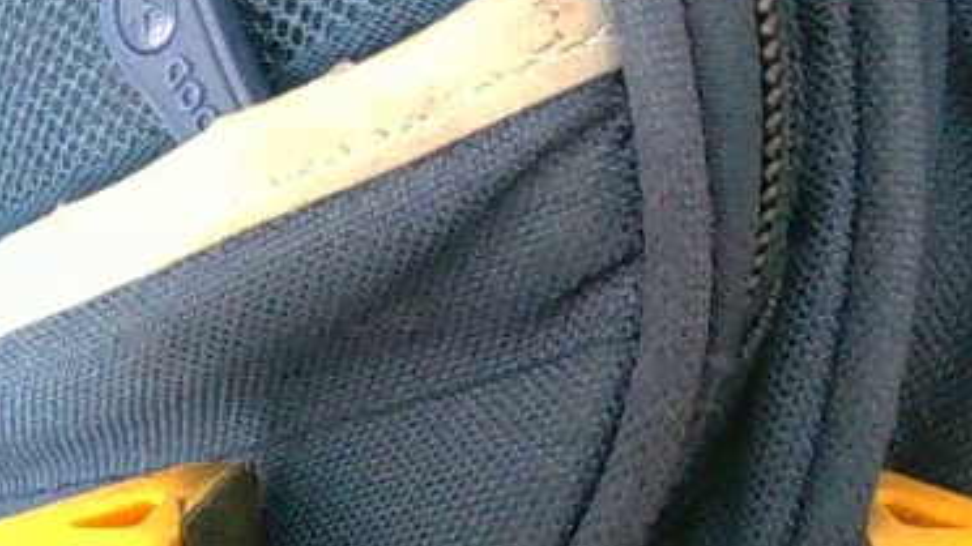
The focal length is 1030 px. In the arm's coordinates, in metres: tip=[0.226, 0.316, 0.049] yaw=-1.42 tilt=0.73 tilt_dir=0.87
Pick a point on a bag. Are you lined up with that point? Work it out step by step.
Bag: pixel (678, 194)
Where the gripper would land if it went straight down: (518, 513)
Offset right in the image ≈ 0.023 m
Offset up in the image ≈ 0.029 m
Image right, in the arm's axes = (cos(yaw), sin(yaw)) = (cos(-1.42), sin(-1.42)) = (0.150, -0.989)
Image up, in the arm's axes = (-sin(yaw), cos(yaw)) = (0.989, 0.150)
Move = offset right × image right + offset up × image up = 0.023 × (0.150, -0.989) + 0.029 × (0.989, 0.150) = (0.032, -0.018) m
New position = tip + move = (0.226, 0.316) + (0.032, -0.018) = (0.258, 0.298) m
Length of the move = √(0.032² + (-0.018)²) = 0.037 m
Lined up (within 0.02 m)? 0.037 ≥ 0.02, so no
